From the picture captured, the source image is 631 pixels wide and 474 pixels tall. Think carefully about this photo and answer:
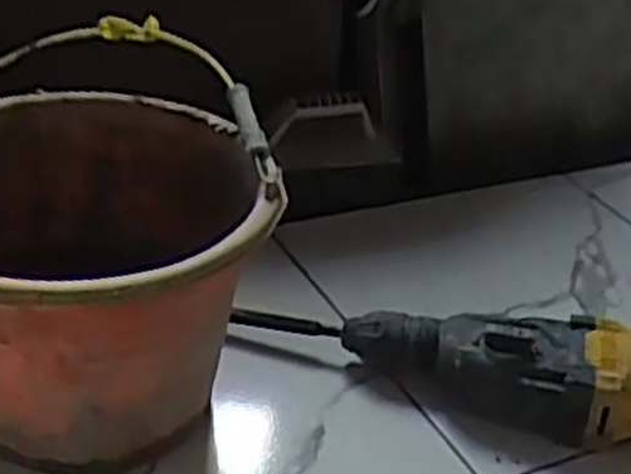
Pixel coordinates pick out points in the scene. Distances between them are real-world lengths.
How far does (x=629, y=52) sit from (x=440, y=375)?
0.699 meters

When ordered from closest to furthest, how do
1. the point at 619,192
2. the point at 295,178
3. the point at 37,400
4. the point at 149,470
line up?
the point at 37,400 → the point at 149,470 → the point at 295,178 → the point at 619,192

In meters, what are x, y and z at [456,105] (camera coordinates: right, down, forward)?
(0.171, -0.160, 1.195)

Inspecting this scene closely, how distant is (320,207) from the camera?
1.085 metres

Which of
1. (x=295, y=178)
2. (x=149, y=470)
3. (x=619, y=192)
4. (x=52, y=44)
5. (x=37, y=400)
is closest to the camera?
(x=37, y=400)

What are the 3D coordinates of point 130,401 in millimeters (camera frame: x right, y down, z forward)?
(-126, 112, 672)

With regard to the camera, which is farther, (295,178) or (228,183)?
(295,178)

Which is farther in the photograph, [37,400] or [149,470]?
[149,470]

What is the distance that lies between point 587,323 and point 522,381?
0.269 feet

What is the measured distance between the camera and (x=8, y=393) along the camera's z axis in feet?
2.176

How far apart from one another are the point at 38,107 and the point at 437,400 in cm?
40.2

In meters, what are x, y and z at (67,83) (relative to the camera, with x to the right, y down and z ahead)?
(-0.210, -0.129, 0.843)

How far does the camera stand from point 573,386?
0.755 m

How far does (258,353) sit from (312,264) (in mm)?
183

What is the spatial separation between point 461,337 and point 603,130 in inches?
24.95

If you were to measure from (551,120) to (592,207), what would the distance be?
0.205 m

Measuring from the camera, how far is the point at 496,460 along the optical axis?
0.767m

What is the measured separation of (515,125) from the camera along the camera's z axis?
1.275 m

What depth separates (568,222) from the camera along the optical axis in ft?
3.627

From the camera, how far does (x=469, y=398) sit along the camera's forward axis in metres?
0.785

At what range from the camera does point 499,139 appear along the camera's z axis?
126.3cm

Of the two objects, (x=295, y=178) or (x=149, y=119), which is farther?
(x=295, y=178)

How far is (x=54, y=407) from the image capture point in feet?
2.176
